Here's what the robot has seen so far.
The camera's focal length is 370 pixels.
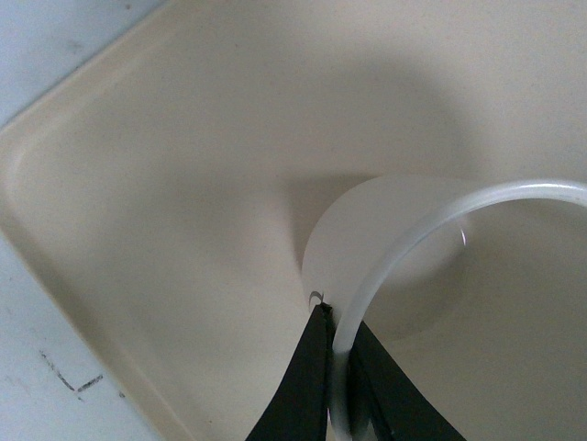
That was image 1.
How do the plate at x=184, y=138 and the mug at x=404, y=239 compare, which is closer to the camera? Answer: Closer: the mug
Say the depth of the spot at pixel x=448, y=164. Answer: Close to 172 millimetres.
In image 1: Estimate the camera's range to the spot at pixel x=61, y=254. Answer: That's 176 millimetres.
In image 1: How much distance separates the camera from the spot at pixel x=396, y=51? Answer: Maybe 166 millimetres.
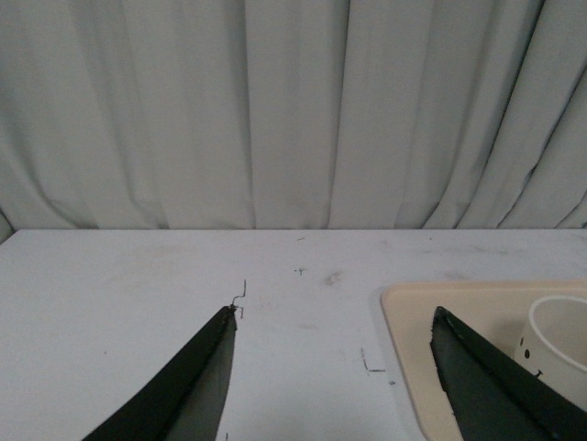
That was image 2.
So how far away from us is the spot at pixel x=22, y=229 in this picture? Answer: 614 millimetres, roughly.
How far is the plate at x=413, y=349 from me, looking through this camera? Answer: The camera is 401 millimetres from the plate at x=413, y=349.
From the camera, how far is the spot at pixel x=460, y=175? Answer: The camera is 541 millimetres from the spot at pixel x=460, y=175.
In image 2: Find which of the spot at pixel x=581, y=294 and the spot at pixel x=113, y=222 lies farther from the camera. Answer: The spot at pixel x=113, y=222 is further.
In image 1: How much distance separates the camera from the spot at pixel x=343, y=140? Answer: Approximately 170 millimetres.
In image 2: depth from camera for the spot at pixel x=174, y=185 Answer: About 543 millimetres from the camera.
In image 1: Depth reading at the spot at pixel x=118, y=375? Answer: The depth is 184 millimetres.
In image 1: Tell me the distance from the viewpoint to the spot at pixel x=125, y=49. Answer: Its depth is about 161 millimetres.
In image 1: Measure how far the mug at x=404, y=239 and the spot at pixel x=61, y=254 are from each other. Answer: approx 169 millimetres
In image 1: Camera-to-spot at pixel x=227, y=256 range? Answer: Depth: 176 millimetres.
